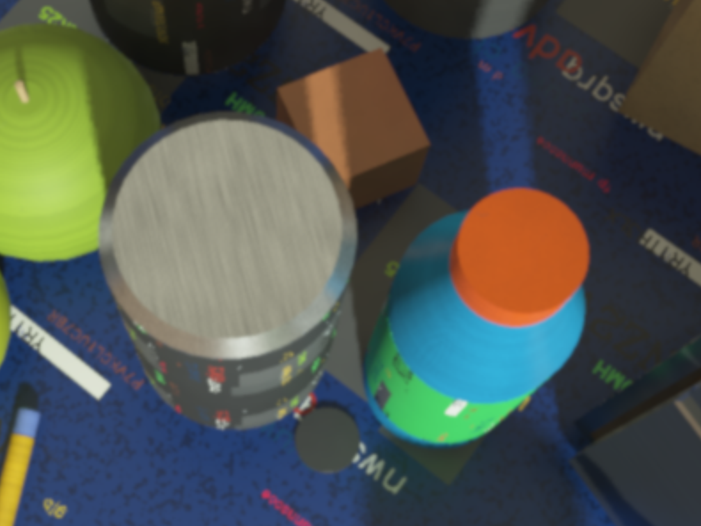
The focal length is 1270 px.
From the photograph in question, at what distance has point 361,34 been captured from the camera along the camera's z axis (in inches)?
18.50

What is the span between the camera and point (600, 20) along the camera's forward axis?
47.8 centimetres

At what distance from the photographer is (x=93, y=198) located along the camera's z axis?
386 mm

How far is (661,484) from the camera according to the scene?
0.359 metres

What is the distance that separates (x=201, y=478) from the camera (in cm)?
42.0

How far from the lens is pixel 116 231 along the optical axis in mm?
315

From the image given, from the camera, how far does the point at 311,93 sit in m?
0.420

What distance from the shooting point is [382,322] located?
365 millimetres
